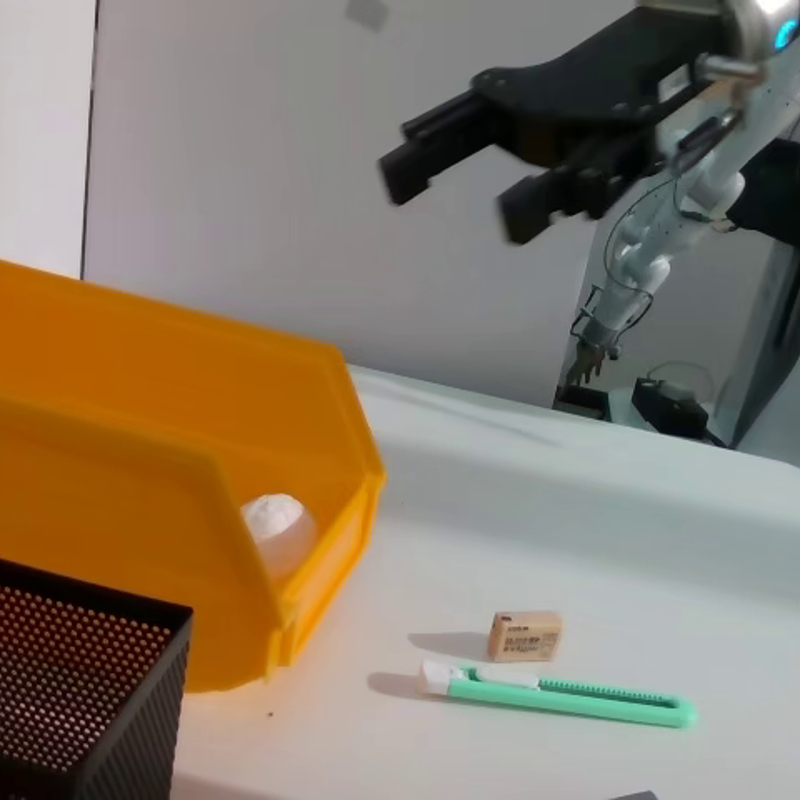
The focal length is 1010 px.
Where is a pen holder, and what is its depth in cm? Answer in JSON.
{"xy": [54, 684], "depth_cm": 30.6}
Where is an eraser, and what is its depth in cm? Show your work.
Position in the image: (527, 635)
Endpoints: (489, 637), (560, 637)
Size in pixels = 560 - 489 = 71 px
Physical size ≈ 3.5 cm
Depth = focal length × physical size / size in pixels = 1010 × 3.5 / 71 = 49.8 cm
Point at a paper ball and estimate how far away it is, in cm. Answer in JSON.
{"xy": [275, 522], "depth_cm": 46.6}
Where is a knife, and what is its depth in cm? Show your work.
Position in the image: (562, 697)
Endpoints: (424, 677), (694, 712)
Size in pixels = √((694 - 424)² + (712 - 677)²) = 272 px
Physical size ≈ 12.5 cm
Depth = focal length × physical size / size in pixels = 1010 × 12.5 / 272 = 46.4 cm
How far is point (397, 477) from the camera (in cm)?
63.9
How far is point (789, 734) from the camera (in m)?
0.472
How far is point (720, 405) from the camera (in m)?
2.209
